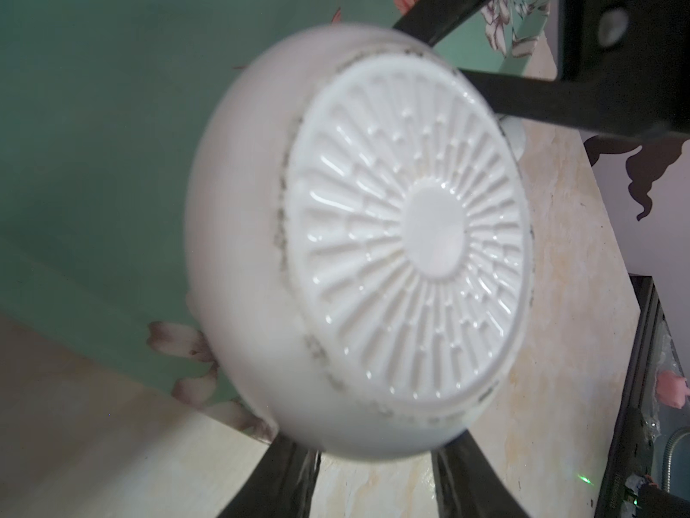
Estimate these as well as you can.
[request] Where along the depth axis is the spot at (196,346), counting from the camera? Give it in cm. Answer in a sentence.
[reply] Relative to the camera, the spot at (196,346) sits at a depth of 11.7 centimetres.
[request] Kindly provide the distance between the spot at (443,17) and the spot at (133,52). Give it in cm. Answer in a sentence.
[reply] The segment joining the spot at (443,17) and the spot at (133,52) has a length of 11.1 centimetres.
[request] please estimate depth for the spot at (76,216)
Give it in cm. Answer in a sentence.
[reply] The distance from the camera to the spot at (76,216) is 10.2 centimetres.
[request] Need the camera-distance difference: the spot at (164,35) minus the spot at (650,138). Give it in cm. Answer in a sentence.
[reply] Relative to the camera, the spot at (164,35) is deeper than the spot at (650,138) by 5.0 centimetres.
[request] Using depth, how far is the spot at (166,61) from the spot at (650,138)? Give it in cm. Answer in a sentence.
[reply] Taking depth into account, the spot at (166,61) and the spot at (650,138) are 16.1 centimetres apart.
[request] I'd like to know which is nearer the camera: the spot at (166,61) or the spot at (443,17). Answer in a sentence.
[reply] In the comparison between the spot at (166,61) and the spot at (443,17), the closer to the camera is the spot at (443,17).
